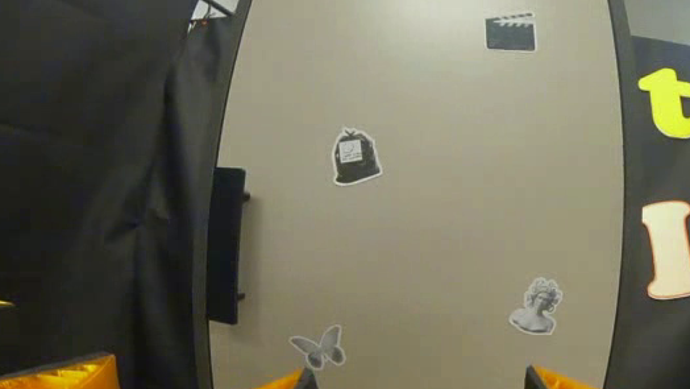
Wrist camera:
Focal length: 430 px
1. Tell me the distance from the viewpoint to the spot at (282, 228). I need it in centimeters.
36.6 centimeters
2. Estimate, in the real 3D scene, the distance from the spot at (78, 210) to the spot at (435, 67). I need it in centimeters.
101.6 centimeters
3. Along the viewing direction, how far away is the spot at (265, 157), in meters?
0.378 meters
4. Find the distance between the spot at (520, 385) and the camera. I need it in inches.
11.4 inches
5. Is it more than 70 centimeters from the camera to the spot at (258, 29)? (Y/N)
N
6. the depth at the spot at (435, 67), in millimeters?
336 millimeters
